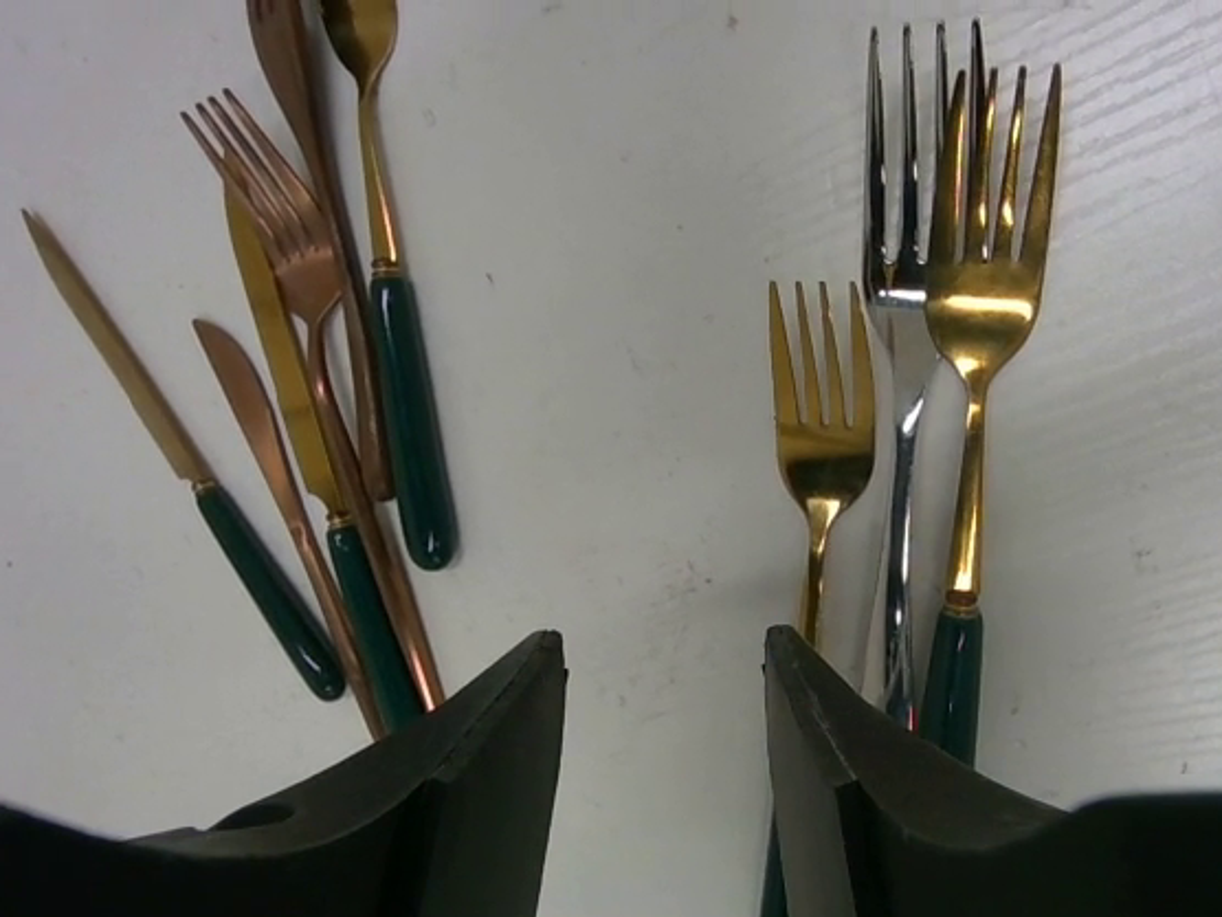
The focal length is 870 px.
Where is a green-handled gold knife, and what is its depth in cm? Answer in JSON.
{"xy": [302, 638], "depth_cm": 28.7}
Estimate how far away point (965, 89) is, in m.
0.173
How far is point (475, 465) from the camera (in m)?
0.248
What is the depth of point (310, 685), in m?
0.289
